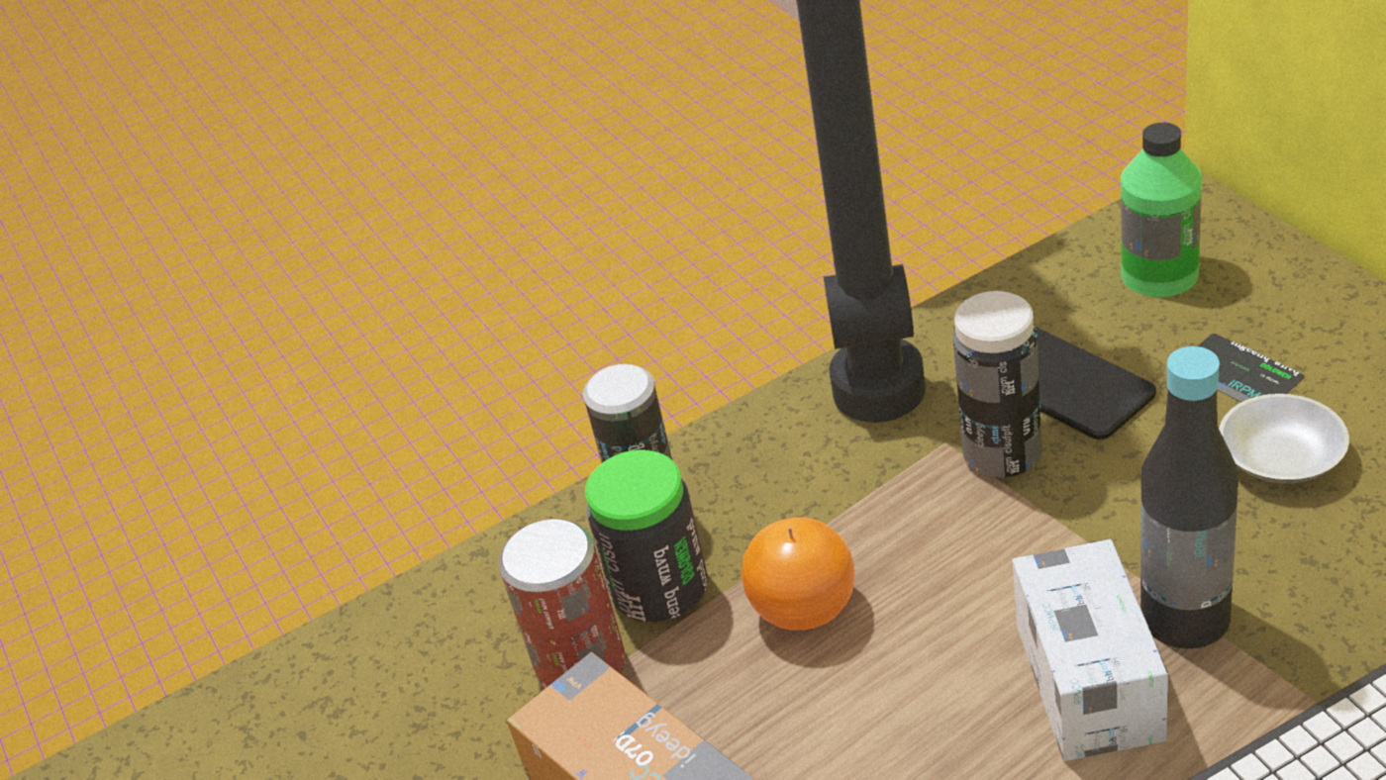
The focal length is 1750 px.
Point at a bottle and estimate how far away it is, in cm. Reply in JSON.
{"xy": [1189, 511], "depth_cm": 109.9}
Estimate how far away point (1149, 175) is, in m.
1.399
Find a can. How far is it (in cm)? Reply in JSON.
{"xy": [559, 598], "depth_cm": 116.6}
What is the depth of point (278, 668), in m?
1.311
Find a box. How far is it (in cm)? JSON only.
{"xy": [1090, 650], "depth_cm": 111.0}
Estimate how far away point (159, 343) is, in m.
3.210
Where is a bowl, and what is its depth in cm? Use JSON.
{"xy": [1284, 438], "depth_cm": 131.3}
